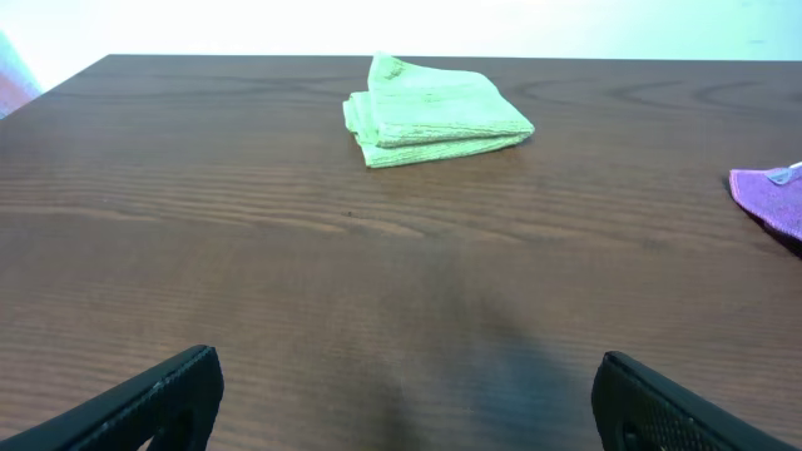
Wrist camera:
**Question:** The purple cloth at pixel x=770, y=199, left or right of the fingertips, and how much? Answer in cm. Format: JSON Positive means left.
**Answer:** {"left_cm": -29.3}

**Question:** Along the approach vector, what's the offset from the TCP to the purple cloth at pixel x=770, y=199? Answer in cm. Format: JSON
**Answer:** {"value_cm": 22.9}

